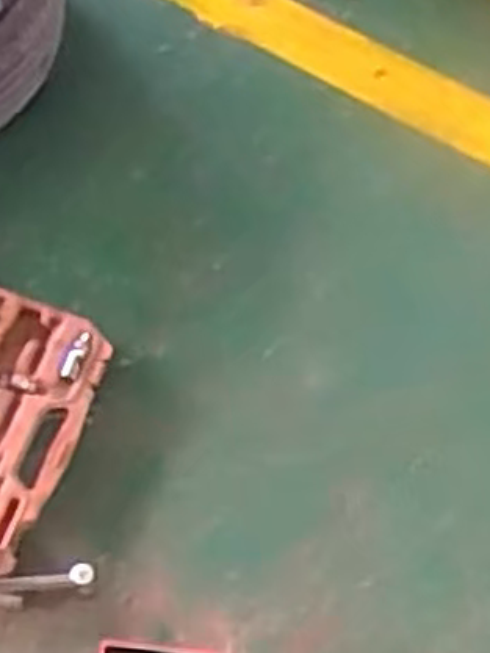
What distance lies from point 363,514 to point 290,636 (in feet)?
0.623

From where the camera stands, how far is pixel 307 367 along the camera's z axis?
1.546m

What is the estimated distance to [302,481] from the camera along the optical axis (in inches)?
58.35

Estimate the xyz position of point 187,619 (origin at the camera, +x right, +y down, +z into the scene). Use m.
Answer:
(-0.072, 0.357, 1.383)

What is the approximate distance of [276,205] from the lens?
5.299 ft

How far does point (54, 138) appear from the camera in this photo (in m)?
1.597

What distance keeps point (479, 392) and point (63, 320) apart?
0.574 m

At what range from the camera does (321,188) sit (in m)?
1.639

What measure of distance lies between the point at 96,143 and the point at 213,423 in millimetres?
438

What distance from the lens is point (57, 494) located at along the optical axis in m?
1.418

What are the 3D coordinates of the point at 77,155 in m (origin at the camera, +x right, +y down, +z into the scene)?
(-0.242, -0.247, 1.597)

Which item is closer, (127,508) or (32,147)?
(127,508)

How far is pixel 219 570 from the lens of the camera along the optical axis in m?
1.409

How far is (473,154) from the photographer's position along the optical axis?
173.4 cm

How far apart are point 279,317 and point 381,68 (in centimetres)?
47.9

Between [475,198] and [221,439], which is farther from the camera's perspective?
[475,198]

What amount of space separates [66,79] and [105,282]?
30.1 cm

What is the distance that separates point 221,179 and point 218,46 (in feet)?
0.829

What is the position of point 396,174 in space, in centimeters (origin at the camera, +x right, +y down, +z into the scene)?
(22.4, -22.7, 168.8)

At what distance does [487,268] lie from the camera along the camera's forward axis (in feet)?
5.322
